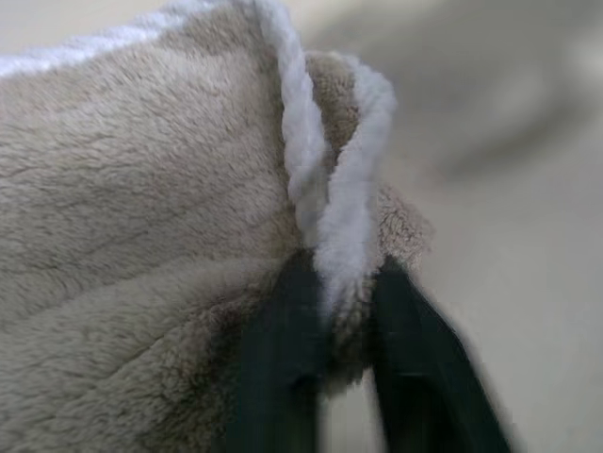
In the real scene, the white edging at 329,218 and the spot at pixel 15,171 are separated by 7.8 centimetres, point to point.
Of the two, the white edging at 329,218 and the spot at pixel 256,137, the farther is the spot at pixel 256,137.
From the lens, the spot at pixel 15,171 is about 9.0 centimetres away.
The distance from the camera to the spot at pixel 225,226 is 9.7 centimetres.
